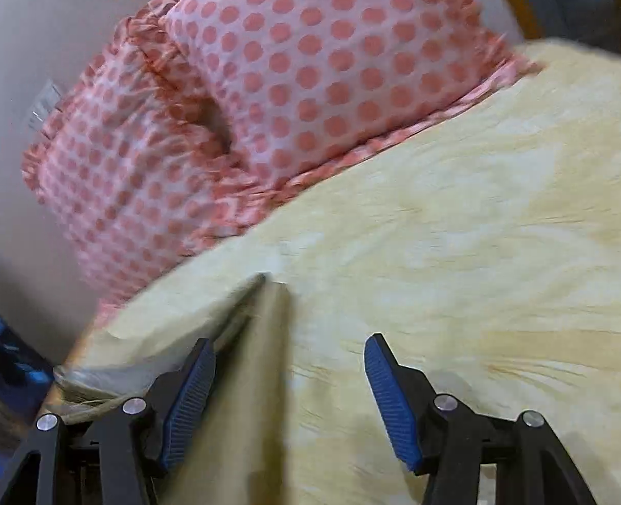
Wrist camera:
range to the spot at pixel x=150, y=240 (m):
0.47
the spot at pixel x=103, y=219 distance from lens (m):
0.48
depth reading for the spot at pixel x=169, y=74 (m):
0.43
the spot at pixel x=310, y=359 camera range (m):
0.18
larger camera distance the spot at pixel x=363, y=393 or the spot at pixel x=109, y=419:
spot at pixel x=363, y=393
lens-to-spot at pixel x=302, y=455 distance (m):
0.13
